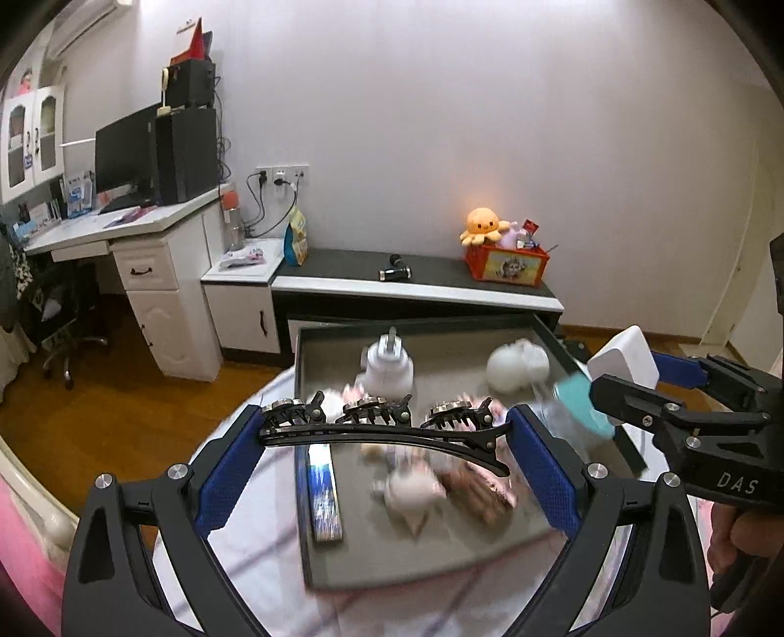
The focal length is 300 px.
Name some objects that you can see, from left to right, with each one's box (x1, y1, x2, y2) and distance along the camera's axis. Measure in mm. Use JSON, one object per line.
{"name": "black speaker", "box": [151, 108, 219, 205], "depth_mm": 787}
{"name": "gray tray", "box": [295, 315, 639, 590], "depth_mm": 339}
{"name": "white round figurine", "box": [356, 327, 414, 400], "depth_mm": 270}
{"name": "white round figurine", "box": [376, 462, 446, 536], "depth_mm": 181}
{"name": "orange octopus plush toy", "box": [460, 208, 510, 246], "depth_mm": 1120}
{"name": "red box", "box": [465, 244, 549, 287], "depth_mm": 1168}
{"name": "white round figurine", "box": [486, 339, 550, 394], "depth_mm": 287}
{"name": "teal plastic container", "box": [529, 372, 614, 462], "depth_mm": 209}

